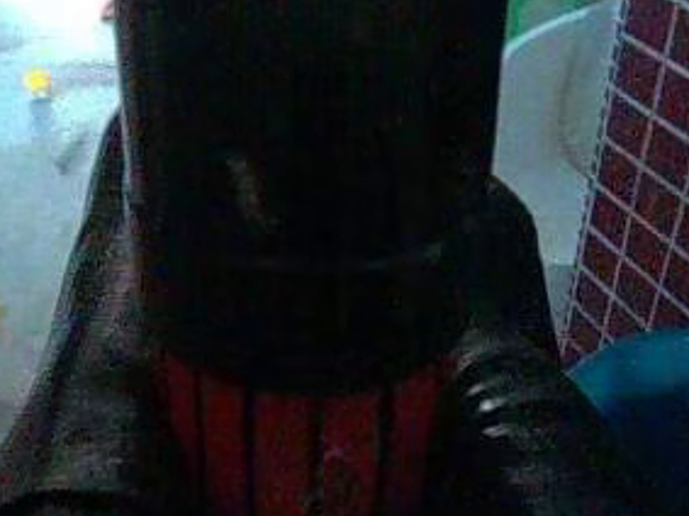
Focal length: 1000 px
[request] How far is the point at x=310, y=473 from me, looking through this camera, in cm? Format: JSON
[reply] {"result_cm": 6.5}
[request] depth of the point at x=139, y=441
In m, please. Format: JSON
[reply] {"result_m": 0.064}
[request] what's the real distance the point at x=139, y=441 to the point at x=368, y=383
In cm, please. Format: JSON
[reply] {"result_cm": 1.6}
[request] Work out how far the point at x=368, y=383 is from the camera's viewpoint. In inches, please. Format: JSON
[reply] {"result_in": 2.4}
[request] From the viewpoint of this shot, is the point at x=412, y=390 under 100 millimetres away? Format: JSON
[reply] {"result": true}
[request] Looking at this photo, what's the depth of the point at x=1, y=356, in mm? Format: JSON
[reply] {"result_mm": 1108}
